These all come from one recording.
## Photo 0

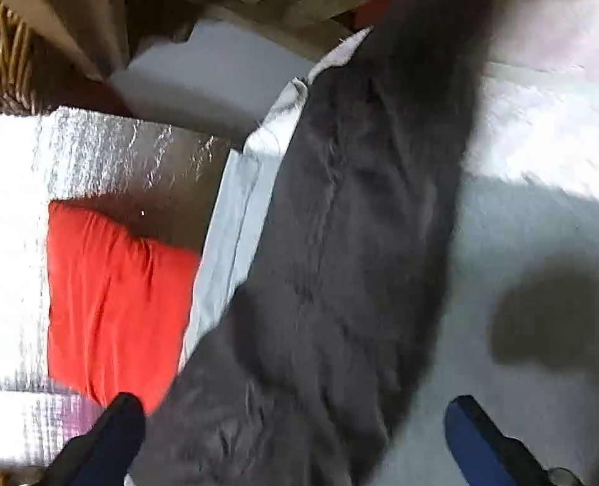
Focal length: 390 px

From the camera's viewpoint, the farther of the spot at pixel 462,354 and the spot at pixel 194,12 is the spot at pixel 194,12.
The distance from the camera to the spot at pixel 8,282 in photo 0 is 64.2 cm.
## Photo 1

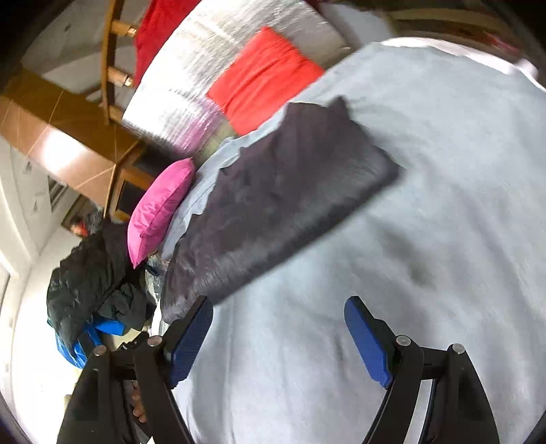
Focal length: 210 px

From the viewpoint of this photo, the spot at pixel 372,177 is 17.0 cm away.
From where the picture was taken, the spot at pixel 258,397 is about 17.2 cm away.
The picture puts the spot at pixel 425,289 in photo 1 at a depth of 11.9 cm.
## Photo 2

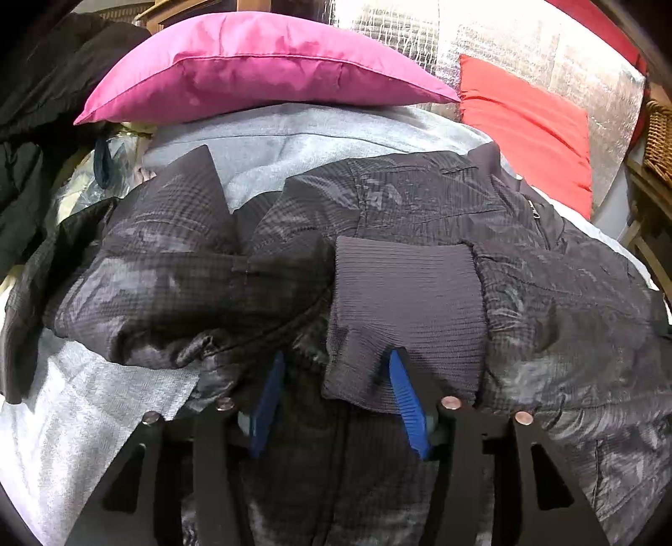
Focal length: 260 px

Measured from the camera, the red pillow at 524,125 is 40.9 cm away.
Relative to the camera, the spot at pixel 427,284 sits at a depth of 11.9 cm.
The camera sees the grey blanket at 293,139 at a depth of 24.5 cm.
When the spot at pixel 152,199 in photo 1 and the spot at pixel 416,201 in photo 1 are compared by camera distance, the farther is the spot at pixel 152,199 in photo 1.
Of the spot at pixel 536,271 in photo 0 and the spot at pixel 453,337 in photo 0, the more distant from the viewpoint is the spot at pixel 453,337 in photo 0.
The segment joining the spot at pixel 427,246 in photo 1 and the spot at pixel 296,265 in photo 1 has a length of 13.4 cm.
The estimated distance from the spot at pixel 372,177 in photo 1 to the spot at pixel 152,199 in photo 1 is 64.8 cm.
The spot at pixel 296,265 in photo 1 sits 22.3 cm from the camera.
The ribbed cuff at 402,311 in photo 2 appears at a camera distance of 11.4 cm.
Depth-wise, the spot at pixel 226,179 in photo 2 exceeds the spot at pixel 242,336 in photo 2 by 16.3 cm.
